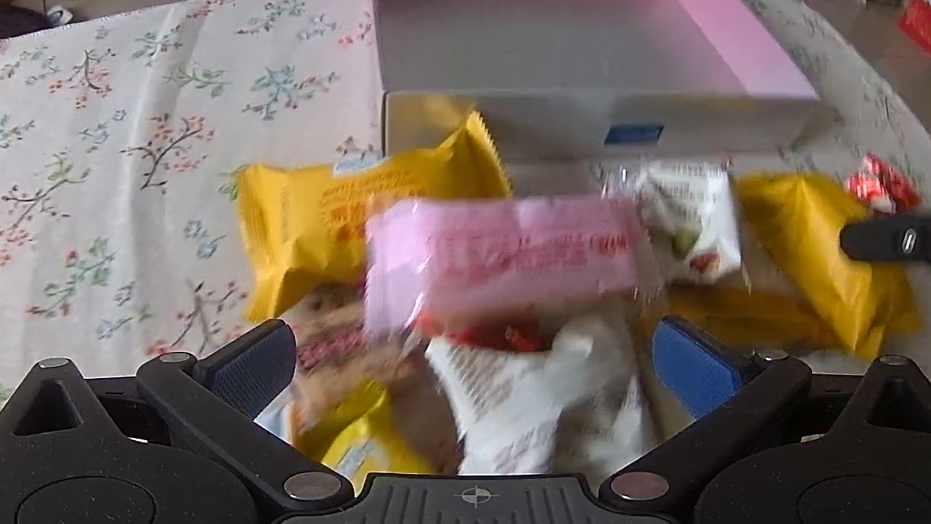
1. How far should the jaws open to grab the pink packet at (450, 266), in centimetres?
Around 3.7 centimetres
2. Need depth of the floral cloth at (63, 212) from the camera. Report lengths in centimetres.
Around 22.6 centimetres
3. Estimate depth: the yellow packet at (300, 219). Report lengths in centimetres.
Around 19.8 centimetres
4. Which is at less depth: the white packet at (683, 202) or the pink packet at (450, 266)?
The pink packet
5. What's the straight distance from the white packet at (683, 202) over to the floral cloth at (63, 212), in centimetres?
Around 29.2 centimetres
